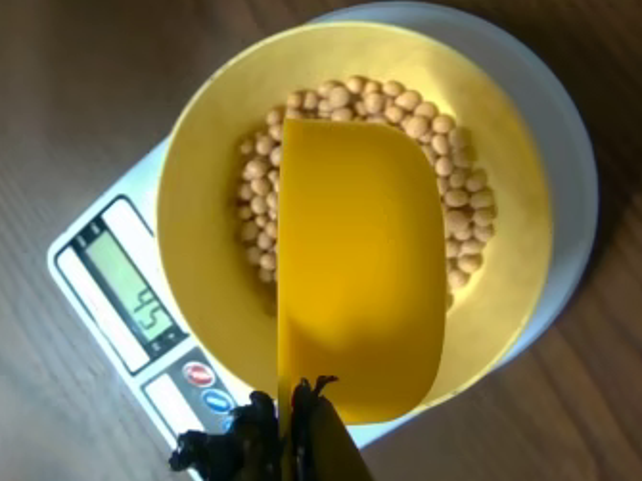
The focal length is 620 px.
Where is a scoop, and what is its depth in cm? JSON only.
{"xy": [359, 211], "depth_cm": 12.0}
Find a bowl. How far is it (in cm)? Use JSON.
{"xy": [317, 54], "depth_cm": 19.4}
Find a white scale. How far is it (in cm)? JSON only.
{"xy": [104, 261], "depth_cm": 28.2}
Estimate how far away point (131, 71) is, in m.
0.286
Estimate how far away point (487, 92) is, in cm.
16.9
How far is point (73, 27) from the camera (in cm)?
29.2
